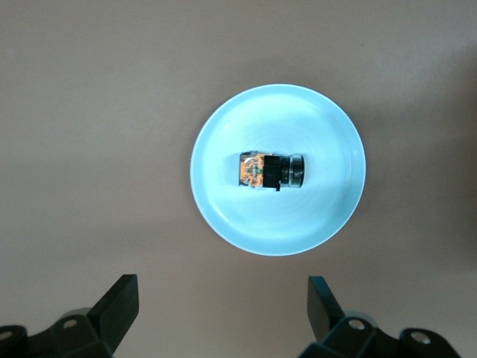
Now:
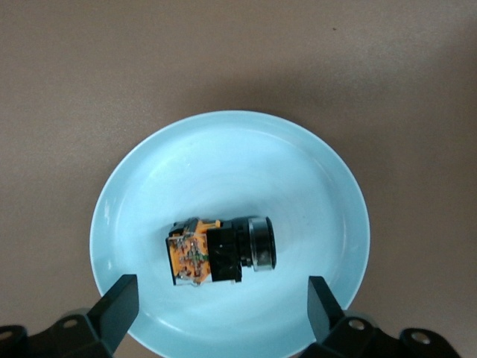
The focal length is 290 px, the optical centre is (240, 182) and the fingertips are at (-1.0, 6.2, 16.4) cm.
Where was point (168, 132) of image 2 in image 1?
[251, 92]
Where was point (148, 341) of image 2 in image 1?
[213, 223]
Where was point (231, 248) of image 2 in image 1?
[277, 168]
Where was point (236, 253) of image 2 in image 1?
[280, 171]
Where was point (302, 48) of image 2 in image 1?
[340, 54]
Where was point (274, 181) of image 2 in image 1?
[309, 135]
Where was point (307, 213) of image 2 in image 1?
[327, 160]
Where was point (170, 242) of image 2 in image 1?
[241, 158]
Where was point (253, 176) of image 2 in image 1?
[296, 130]
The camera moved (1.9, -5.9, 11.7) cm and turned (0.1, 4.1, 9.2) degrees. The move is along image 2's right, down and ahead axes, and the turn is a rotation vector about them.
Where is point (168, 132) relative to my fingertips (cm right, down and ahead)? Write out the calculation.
Match in image 1: (251, 92)
Lens distortion: small
With the camera's turn undone = (251, 92) rotated by (-0.1, -4.1, -9.2) degrees = (216, 93)
Parallax in x = 216 − 168 = 48 px
Pixels from centre = 216 − 240 = -24 px
Depth = (focal length × move right − pixels from centre × move ahead) / parallax = (290 × 1.9 − (-24) × 11.7) / 48 = (551 − (-280.8)) / 48 = 831.8 / 48 = 17.3 cm
Right of the camera = (x − centre x) × depth / focal length = (168 − 240) × 17.3 / 290 = -4.3 cm
Down from the camera = (y − centre y) × depth / focal length = (132 − 182) × 17.3 / 290 = -3.0 cm
Offset = (right, down, depth) − fingertips = (-4.3, -3.0, 17.3) − (-1.0, 6.2, 16.4) = (-3.3, -9.2, 0.9) cm
Would closing now pinch that exact spot? no
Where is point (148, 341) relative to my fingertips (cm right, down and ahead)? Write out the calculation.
Match in image 1: (213, 223)
Lens distortion: small
With the camera's turn undone = (213, 223) rotated by (-0.1, -4.1, -9.2) degrees = (199, 229)
Parallax in y = 229 − 341 = -112 px
Pixels from centre = 229 − 182 = 47 px
Depth = (focal length × move down − pixels from centre × move ahead) / parallax = (290 × (-5.9) − 47 × 11.7) / (-112) = (-1711 − 549.9) / (-112) = -2260.9 / (-112) = 20.2 cm
Right of the camera ≈ -6.5 cm
Down from the camera ≈ 11.3 cm
Offset = (right, down, depth) − fingertips = (-6.5, 11.3, 20.2) − (-1.0, 6.2, 16.4) = (-5.5, 5.1, 3.8) cm
Would closing now pinch that exact spot? no
